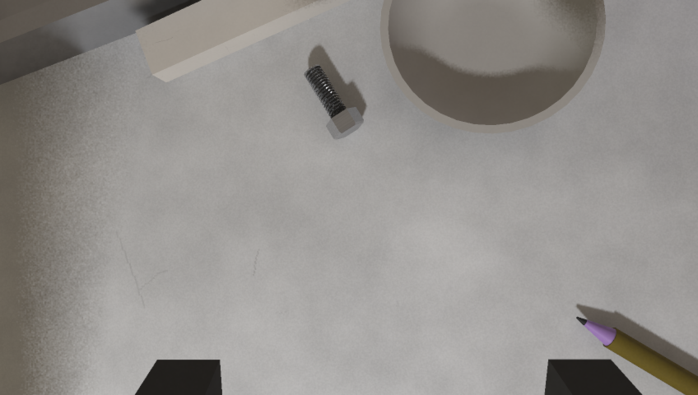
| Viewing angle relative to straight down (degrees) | 6 degrees |
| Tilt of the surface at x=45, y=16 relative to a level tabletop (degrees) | 0 degrees |
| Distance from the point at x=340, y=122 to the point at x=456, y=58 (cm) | 5.4 cm |
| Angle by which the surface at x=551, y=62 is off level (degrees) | 46 degrees |
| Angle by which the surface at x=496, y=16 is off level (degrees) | 0 degrees |
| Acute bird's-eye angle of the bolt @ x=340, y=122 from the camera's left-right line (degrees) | 58 degrees |
